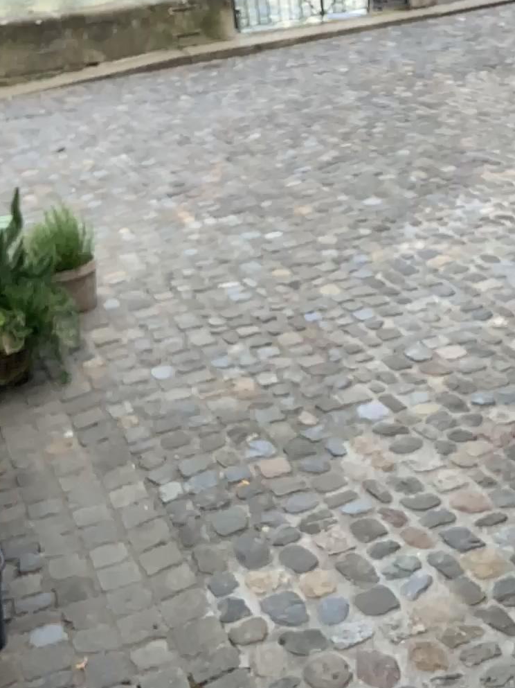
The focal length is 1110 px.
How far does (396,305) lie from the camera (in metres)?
4.07

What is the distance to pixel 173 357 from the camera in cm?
391

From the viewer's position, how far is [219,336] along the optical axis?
4.01m

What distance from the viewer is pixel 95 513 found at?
9.91ft

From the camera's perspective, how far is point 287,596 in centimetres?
252

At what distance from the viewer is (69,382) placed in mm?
3890

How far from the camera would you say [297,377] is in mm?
3603

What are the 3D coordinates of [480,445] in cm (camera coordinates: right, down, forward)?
(61, 28, 304)

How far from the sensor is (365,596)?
2.47 metres

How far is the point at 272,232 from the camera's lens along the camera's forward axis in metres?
4.95
